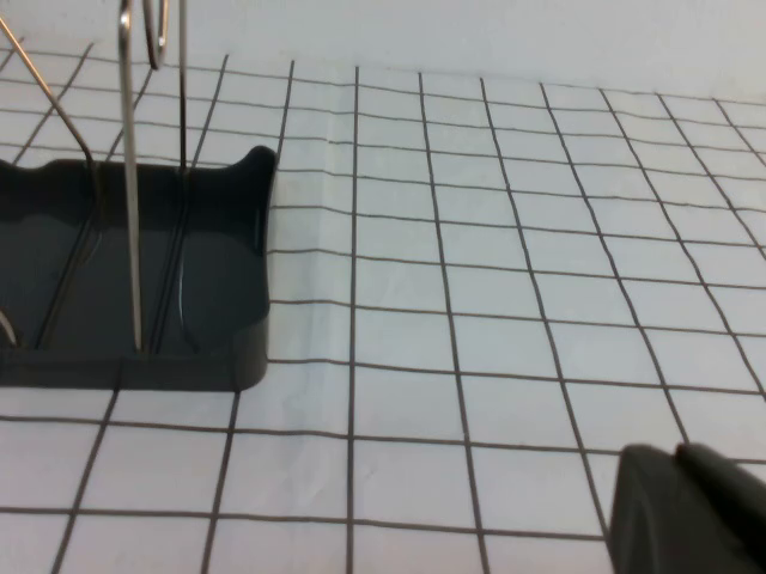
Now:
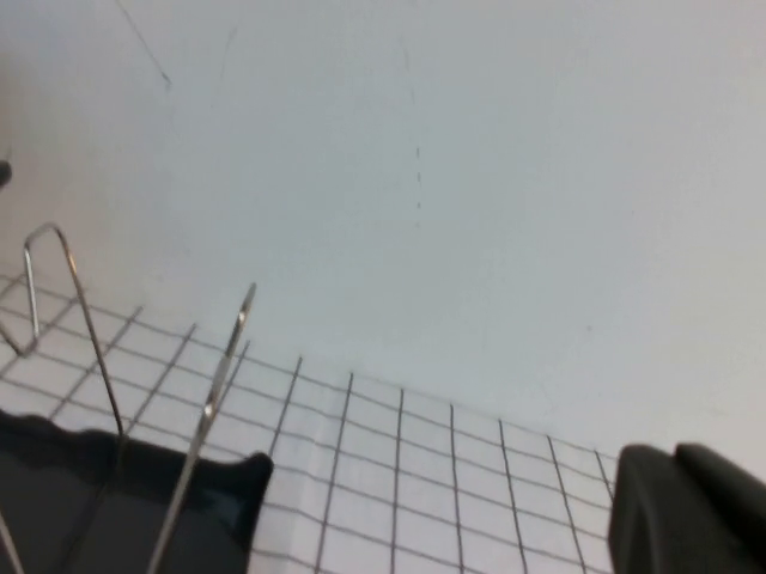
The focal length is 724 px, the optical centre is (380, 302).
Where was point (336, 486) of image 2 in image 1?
[360, 177]
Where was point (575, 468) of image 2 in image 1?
[635, 113]
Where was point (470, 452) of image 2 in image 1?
[512, 120]
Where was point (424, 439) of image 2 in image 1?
[454, 117]
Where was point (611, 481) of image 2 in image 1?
[679, 117]
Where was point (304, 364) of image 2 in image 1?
[297, 67]
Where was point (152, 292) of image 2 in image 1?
[101, 21]
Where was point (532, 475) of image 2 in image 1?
[586, 128]
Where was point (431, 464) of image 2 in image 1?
[467, 139]
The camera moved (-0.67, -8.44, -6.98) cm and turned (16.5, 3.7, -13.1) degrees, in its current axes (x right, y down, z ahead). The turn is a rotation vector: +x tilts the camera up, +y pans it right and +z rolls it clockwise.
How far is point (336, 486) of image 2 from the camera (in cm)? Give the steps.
In image 1: (360, 177)
Lens distortion: small
With the camera's turn undone = (360, 177) rotated by (-16.5, -3.7, 13.1) degrees = (318, 379)
Disparity in y = 379 − 486 = -107 px
Pixels from centre = 379 − 302 = 77 px
Depth = (focal length × move down − pixels from centre × move ahead) ÷ disparity = (724 × (-8.44) − 77 × (-6.98)) ÷ (-107) = (-6110.56 − (-537.46)) ÷ (-107) = -5573.1 ÷ (-107) = 52.1 cm
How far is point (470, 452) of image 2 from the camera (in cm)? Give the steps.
In image 1: (512, 120)
Lens distortion: small
With the camera's turn undone = (512, 120) rotated by (-16.5, -3.7, 13.1) degrees = (475, 359)
Disparity in y = 359 − 452 = -93 px
Pixels from centre = 359 − 302 = 57 px
Depth = (focal length × move down − pixels from centre × move ahead) ÷ disparity = (724 × (-8.44) − 57 × (-6.98)) ÷ (-93) = (-6110.56 − (-397.86)) ÷ (-93) = -5712.7 ÷ (-93) = 61.4 cm
